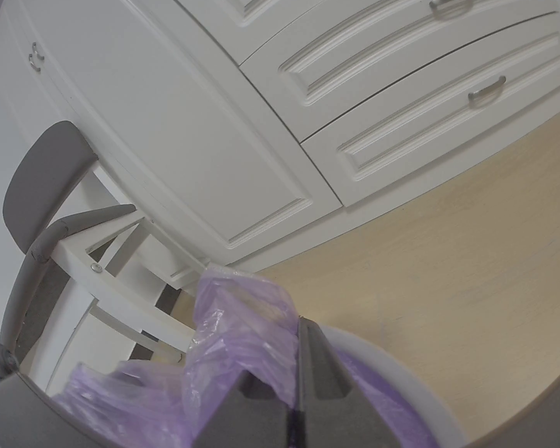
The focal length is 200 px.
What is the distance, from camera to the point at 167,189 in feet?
1.60

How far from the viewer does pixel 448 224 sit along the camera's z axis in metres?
0.32

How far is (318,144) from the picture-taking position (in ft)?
1.21

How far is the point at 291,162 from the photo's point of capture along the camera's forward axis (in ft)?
1.32

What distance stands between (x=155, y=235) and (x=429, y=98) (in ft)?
2.34

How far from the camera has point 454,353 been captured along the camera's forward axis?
0.18 meters

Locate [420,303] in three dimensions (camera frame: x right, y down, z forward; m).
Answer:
(0.226, 0.131, 0.270)

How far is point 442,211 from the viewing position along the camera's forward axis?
342 millimetres

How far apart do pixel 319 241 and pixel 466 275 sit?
0.36 meters

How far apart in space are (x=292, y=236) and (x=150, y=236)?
0.49m

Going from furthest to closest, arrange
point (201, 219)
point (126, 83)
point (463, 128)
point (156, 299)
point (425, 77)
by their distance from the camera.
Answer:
1. point (156, 299)
2. point (201, 219)
3. point (126, 83)
4. point (463, 128)
5. point (425, 77)

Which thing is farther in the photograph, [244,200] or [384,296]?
[244,200]

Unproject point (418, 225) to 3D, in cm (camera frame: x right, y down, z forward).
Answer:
(29.1, 0.5, 36.8)

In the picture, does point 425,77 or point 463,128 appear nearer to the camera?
point 425,77

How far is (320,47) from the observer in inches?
10.17

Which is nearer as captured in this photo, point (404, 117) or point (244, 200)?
point (404, 117)

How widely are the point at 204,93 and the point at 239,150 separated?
0.13 meters

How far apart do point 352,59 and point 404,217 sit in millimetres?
342

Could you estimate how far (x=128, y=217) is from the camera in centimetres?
37.6

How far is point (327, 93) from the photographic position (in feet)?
1.00

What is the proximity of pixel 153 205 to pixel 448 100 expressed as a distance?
0.76 m

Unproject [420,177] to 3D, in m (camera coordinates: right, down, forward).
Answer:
(0.313, -0.103, 0.380)

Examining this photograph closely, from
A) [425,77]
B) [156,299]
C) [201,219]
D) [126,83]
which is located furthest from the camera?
[156,299]
